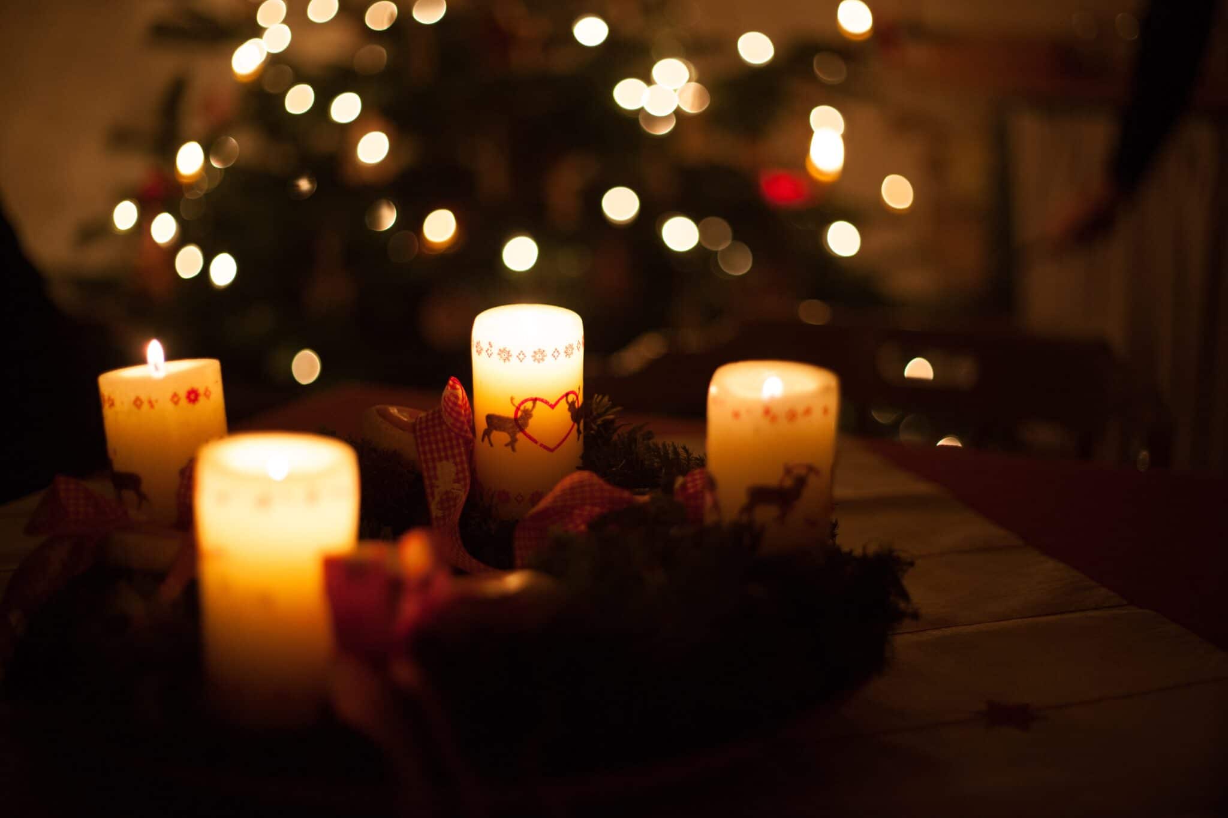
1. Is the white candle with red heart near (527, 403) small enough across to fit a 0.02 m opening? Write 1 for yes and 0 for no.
0
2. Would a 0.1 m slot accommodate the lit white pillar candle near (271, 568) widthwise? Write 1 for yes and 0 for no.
1
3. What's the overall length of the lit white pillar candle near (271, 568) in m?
around 0.114 m
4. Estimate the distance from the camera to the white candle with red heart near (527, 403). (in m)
around 0.708 m
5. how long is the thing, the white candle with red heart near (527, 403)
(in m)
around 0.110 m
